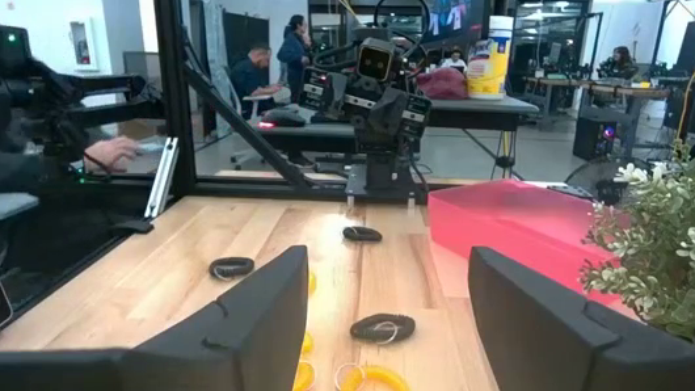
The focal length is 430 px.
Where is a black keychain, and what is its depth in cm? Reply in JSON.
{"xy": [384, 328], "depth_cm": 40.7}
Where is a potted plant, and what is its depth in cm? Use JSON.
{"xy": [687, 234], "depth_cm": 24.6}
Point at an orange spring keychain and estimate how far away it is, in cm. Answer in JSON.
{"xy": [352, 383], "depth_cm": 34.0}
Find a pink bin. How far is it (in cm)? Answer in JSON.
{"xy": [516, 217], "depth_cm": 69.9}
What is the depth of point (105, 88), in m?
0.892
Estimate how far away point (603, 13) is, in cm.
463.8
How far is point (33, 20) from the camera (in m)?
4.313
